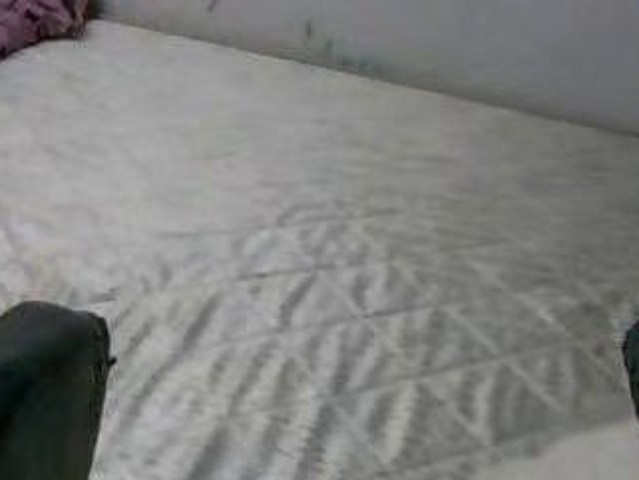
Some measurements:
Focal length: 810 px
(1) Can you tell how far the point at [257, 375] is from the camera?
Solution: ~68.7 centimeters.
(2) how much farther is the point at [20, 148] compared to the point at [442, 433]
Solution: ~34.5 centimeters.
(3) depth check: the point at [279, 363] vs the point at [237, 138], which is farther
Solution: The point at [237, 138].
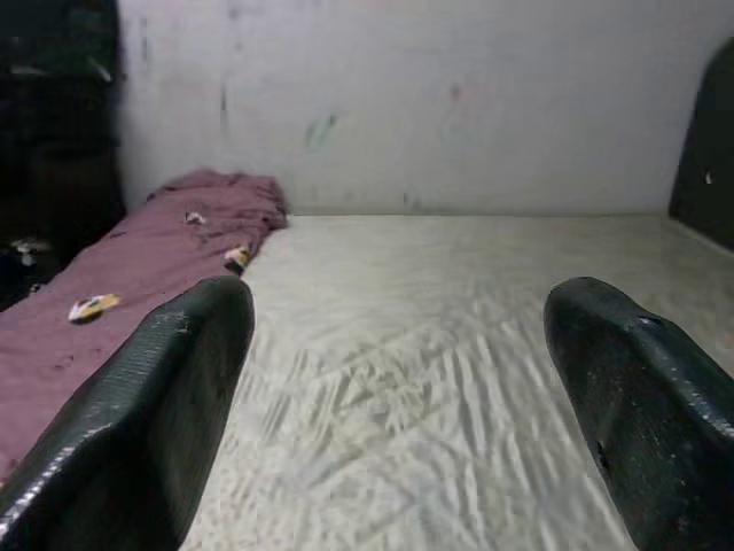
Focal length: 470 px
(4) Can you tell how far the point at [318, 447] is from the camera?
Solution: ~60.9 centimeters.
(5) how much farther is the point at [353, 522] compared to the point at [117, 393]
Solution: ~44.7 centimeters.
(6) depth check: the point at [209, 515] vs the point at [369, 365], which is farther
Solution: The point at [369, 365].
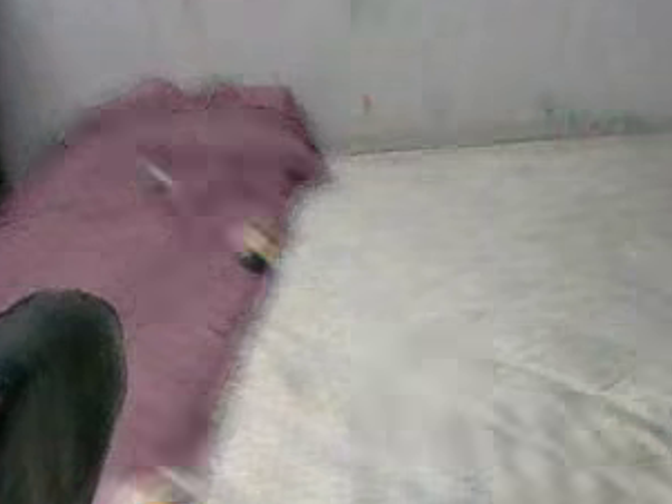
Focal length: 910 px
(7) Can you tell how far the point at [215, 328] is from the camera?
Solution: ~94.6 centimeters.
(8) how much farther is the point at [161, 241] compared to the point at [434, 402]
Solution: ~34.3 centimeters.
(9) depth check: the point at [188, 192] vs the point at [583, 308], which is farther
Solution: The point at [188, 192].
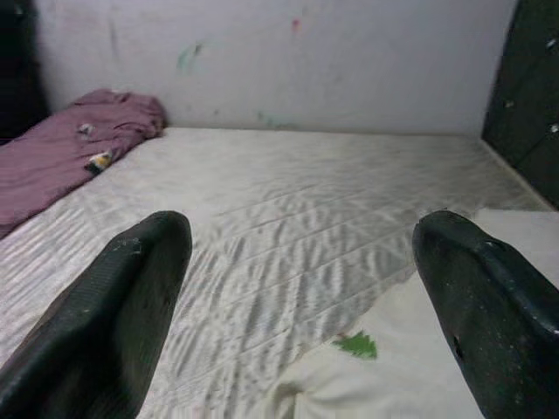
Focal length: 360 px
(10) Can you tell how far the point at [150, 324] is from the camera?
Solution: ~7.4 centimeters.
(11) how much farther is the point at [461, 166] compared to the point at [353, 236]
Solution: ~29.5 centimeters.
(12) depth check: the point at [105, 289] vs the point at [40, 288], which is farther
Solution: The point at [40, 288].
